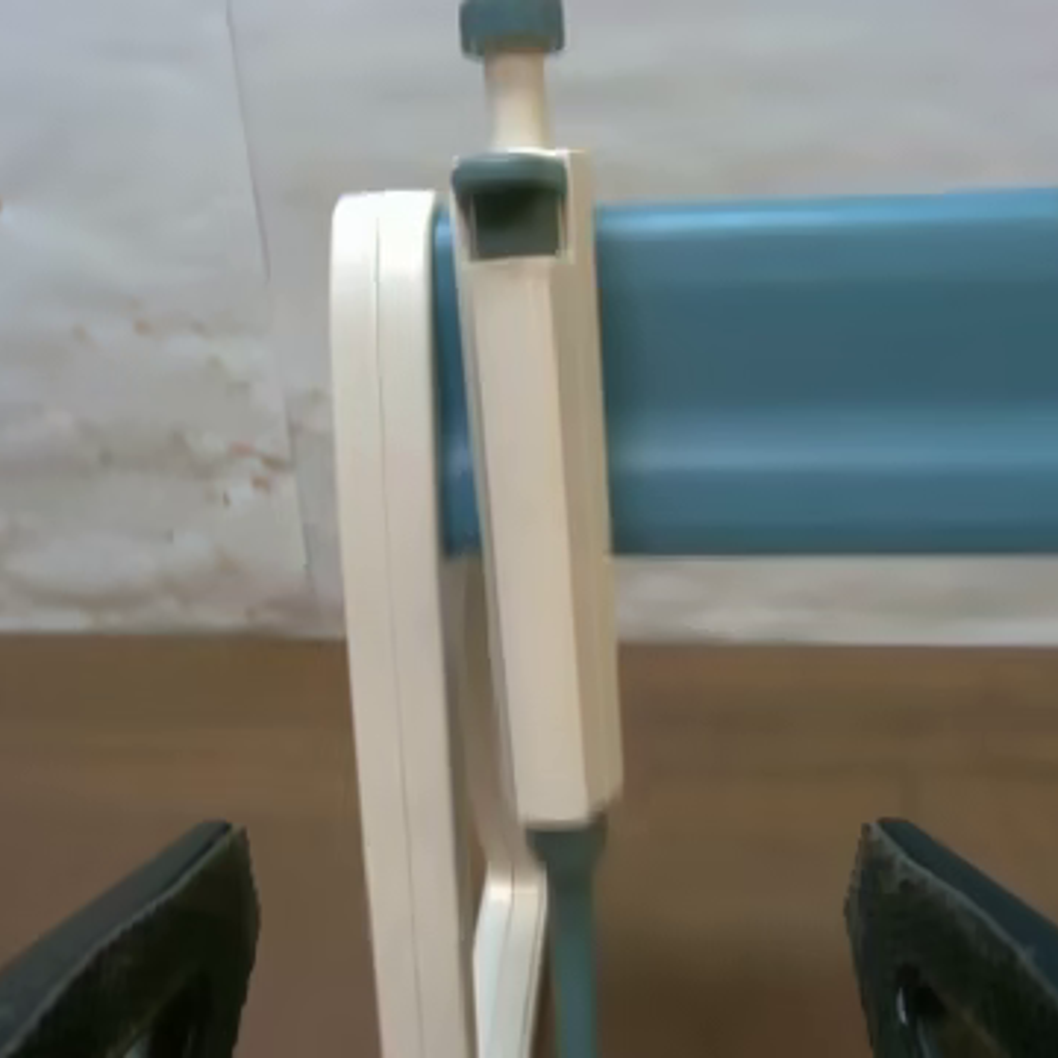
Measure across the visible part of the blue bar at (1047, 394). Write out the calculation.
Physical span ≈ 6.8 cm
Opposite edges: (1046, 191), (1048, 550)
Span in pixels = √((1048 − 1046)² + (550 − 191)²) = 359 px
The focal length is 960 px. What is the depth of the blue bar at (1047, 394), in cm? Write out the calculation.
Depth = focal length × physical span ÷ span in pixels = 960 × 6.8 ÷ 359 = 18.2 cm
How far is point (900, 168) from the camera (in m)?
0.438
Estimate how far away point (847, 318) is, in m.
0.186
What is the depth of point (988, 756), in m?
0.435
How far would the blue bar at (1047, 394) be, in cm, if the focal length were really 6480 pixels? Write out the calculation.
Depth = focal length × physical span ÷ span in pixels = 6480 × 6.8 ÷ 359 = 122.7 cm
